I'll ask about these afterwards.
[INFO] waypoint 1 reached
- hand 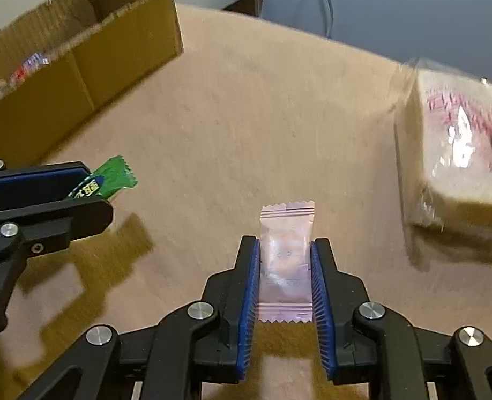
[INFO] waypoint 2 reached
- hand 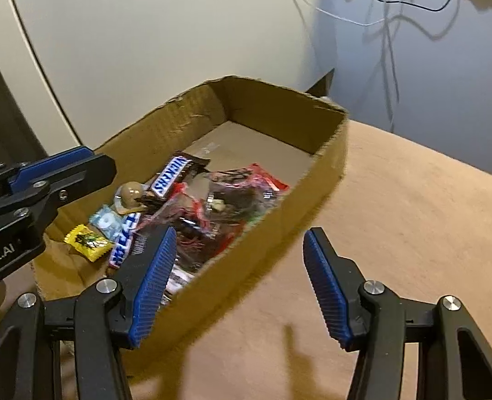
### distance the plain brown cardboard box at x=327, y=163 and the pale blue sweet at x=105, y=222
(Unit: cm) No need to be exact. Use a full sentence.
The direct distance between the plain brown cardboard box at x=327, y=163 and the pale blue sweet at x=105, y=222 works out to 20 centimetres.

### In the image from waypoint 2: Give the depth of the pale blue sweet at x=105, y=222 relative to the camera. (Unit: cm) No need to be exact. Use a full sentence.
Along the camera's viewing axis, the pale blue sweet at x=105, y=222 is 24 centimetres out.

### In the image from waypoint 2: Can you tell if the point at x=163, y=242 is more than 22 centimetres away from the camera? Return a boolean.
False

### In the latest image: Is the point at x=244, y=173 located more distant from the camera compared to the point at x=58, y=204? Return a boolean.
True

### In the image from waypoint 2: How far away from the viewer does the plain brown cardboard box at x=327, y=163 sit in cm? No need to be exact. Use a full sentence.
Along the camera's viewing axis, the plain brown cardboard box at x=327, y=163 is 20 centimetres out.

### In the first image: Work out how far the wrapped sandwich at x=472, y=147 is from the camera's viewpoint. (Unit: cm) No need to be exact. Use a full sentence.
The wrapped sandwich at x=472, y=147 has a depth from the camera of 14 centimetres.

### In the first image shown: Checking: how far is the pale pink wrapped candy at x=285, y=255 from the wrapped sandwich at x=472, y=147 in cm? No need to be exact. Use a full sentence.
The 3D distance between the pale pink wrapped candy at x=285, y=255 and the wrapped sandwich at x=472, y=147 comes to 11 centimetres.

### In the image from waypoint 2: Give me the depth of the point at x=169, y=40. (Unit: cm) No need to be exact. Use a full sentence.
From the lens, the point at x=169, y=40 is about 30 centimetres away.

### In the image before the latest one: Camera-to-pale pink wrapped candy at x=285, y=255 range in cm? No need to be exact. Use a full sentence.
The distance from the camera to the pale pink wrapped candy at x=285, y=255 is 12 centimetres.

